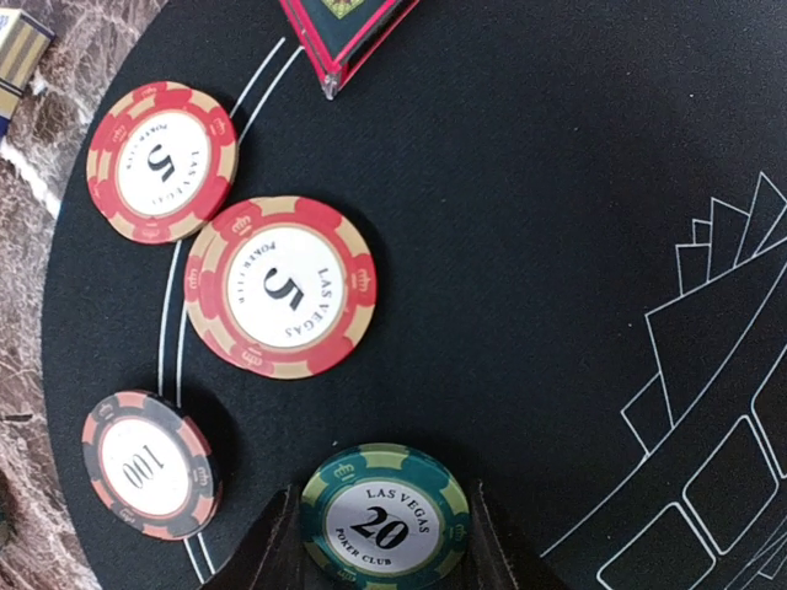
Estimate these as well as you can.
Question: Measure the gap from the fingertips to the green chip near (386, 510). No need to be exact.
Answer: 1cm

